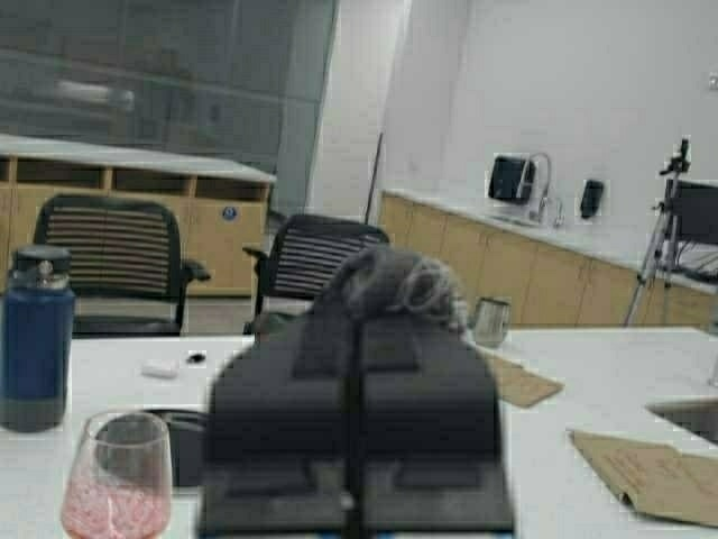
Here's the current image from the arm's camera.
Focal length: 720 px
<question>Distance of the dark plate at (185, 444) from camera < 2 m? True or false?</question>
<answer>true</answer>
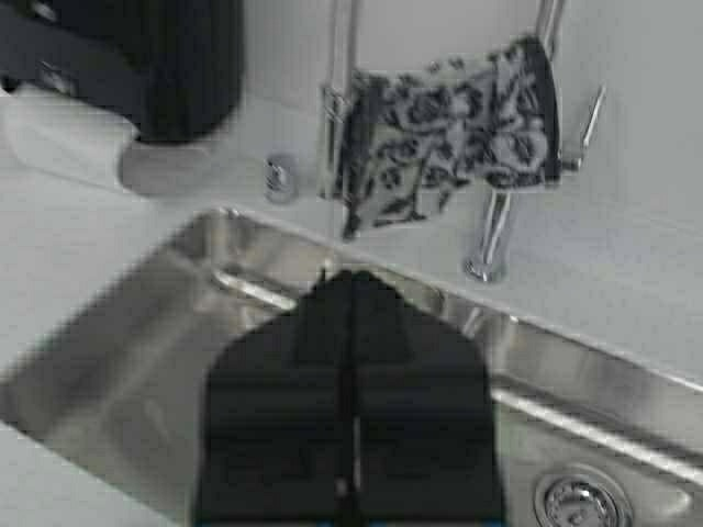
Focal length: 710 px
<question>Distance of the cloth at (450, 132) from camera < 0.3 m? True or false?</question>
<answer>false</answer>
